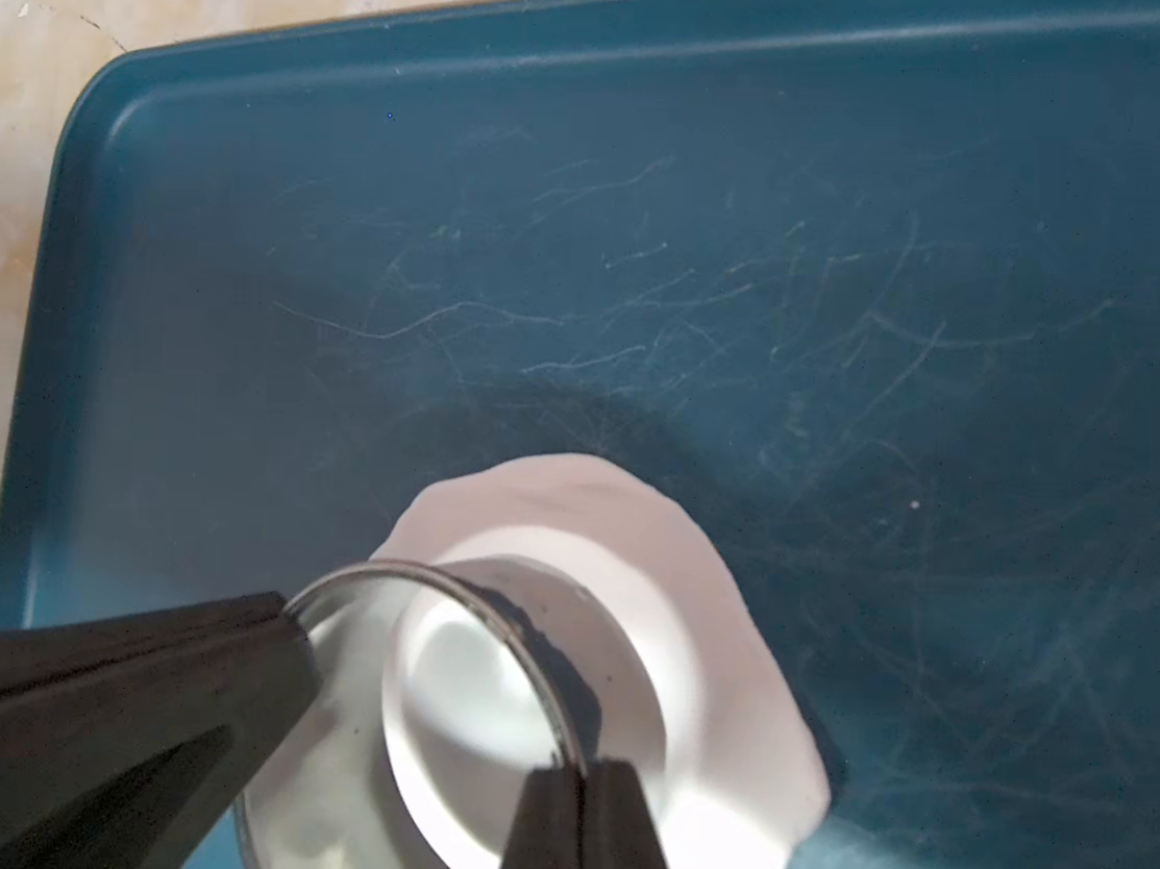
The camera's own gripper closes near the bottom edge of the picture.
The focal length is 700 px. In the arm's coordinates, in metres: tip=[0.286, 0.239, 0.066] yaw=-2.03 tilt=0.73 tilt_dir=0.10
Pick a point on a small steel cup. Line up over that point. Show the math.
Small steel cup: at (314, 836)
Going straight down, the gripper lands at: (666, 742)
Error right in the picture ≈ -0.058 m
Error up in the picture ≈ -0.016 m
Picture right, in the arm's axes = (cos(yaw), sin(yaw)) = (cos(-2.03), sin(-2.03)) = (-0.443, -0.896)
Picture up, in the arm's axes = (-sin(yaw), cos(yaw)) = (0.896, -0.443)
Move = error right × picture right + error up × picture up = -0.058 × (-0.443, -0.896) + (-0.016) × (0.896, -0.443) = (0.011, 0.059) m
Goal = tip + move = (0.286, 0.239) + (0.011, 0.059) = (0.297, 0.298) m
Distance to move = √(0.011² + 0.059²) = 0.060 m
Lined up already (within 0.02 m)? 0.060 ≥ 0.02, so no
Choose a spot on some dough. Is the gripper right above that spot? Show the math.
Dough: at (595, 513)
Going straight down, the gripper lands at: (666, 742)
Error right in the picture ≈ -0.016 m
Error up in the picture ≈ 0.040 m
Picture right, in the arm's axes = (cos(yaw), sin(yaw)) = (cos(-2.03), sin(-2.03)) = (-0.443, -0.896)
Picture up, in the arm's axes = (-sin(yaw), cos(yaw)) = (0.896, -0.443)
Move = error right × picture right + error up × picture up = -0.016 × (-0.443, -0.896) + 0.040 × (0.896, -0.443) = (0.043, -0.003) m
Goal = tip + move = (0.286, 0.239) + (0.043, -0.003) = (0.329, 0.236) m
Distance to move = √(0.043² + (-0.003)²) = 0.043 m
Lined up (within 0.02 m)? 0.043 ≥ 0.02, so no
